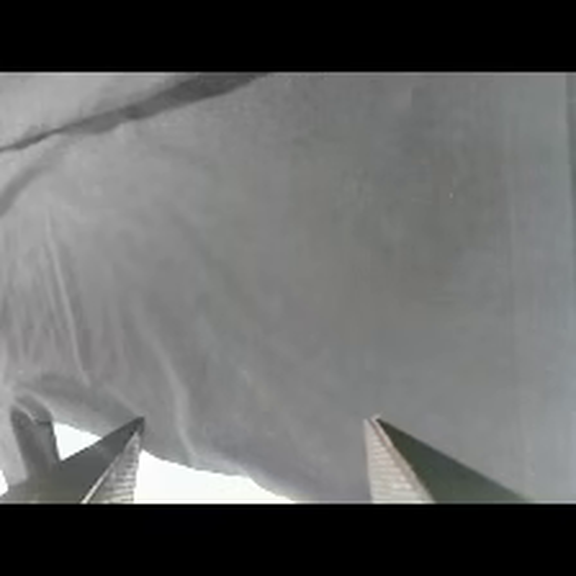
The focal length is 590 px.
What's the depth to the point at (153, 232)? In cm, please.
34.5 centimetres

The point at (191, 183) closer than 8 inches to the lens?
nope

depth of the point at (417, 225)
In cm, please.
22.7 centimetres

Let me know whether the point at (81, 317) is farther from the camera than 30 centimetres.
yep

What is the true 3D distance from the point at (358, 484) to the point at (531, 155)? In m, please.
0.163 metres

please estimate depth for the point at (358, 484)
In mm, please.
280 millimetres

